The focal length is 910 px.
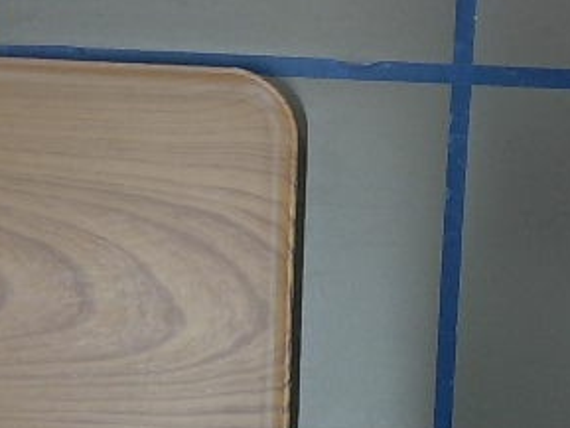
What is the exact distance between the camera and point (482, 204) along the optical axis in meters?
0.466

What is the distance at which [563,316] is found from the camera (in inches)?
18.38

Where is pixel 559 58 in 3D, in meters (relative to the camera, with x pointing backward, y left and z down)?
(-0.454, -0.138, -0.079)

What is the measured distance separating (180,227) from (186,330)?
2.13 inches

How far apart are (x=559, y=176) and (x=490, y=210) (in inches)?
1.55

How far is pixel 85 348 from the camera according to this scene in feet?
1.620

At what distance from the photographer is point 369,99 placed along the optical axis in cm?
46.7

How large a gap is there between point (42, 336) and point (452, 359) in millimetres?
216

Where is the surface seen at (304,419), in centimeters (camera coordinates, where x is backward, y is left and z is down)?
(-48.8, -1.0, 11.0)

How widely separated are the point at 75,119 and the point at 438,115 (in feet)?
0.602

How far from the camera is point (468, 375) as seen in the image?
476 mm

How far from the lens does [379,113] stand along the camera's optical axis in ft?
1.533

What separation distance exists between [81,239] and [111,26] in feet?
0.357

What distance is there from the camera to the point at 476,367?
47.5cm

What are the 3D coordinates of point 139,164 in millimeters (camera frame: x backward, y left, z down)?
(-481, 73, -25)

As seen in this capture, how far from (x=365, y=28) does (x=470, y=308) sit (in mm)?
153

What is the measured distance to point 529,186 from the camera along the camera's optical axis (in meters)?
0.462

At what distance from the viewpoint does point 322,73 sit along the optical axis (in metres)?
0.468
